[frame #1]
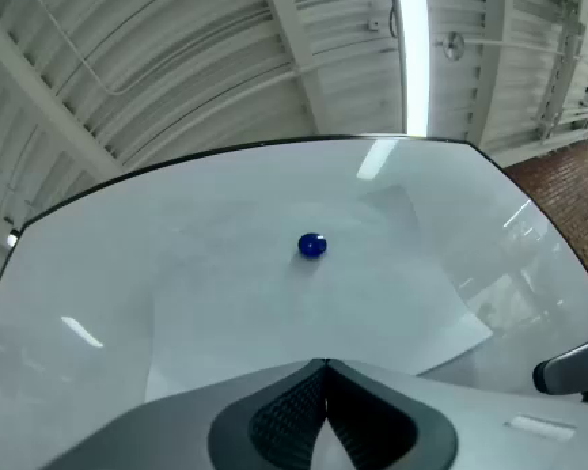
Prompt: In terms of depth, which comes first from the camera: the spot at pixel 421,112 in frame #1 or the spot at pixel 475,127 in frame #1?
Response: The spot at pixel 421,112 in frame #1 is closest.

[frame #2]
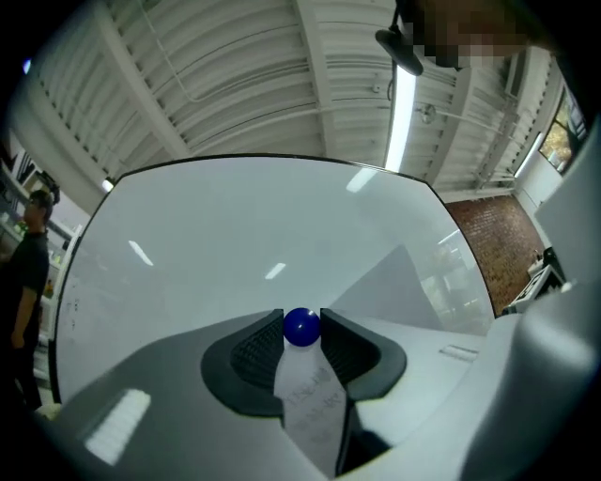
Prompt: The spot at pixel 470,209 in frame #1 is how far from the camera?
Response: It's roughly 0.255 meters from the lens.

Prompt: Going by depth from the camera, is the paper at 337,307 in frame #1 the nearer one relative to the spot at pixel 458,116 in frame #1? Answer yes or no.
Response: Yes.

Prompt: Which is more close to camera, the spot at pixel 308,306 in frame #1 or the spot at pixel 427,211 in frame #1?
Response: The spot at pixel 308,306 in frame #1 is nearer the lens.

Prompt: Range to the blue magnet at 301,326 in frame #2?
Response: The blue magnet at 301,326 in frame #2 sits about 0.092 meters away.

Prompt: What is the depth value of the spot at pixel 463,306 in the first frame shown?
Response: 0.158 meters, roughly.

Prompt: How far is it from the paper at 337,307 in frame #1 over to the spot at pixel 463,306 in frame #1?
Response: Best guess: 0.134 meters.

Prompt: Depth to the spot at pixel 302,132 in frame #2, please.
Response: I'd estimate 1.307 meters.

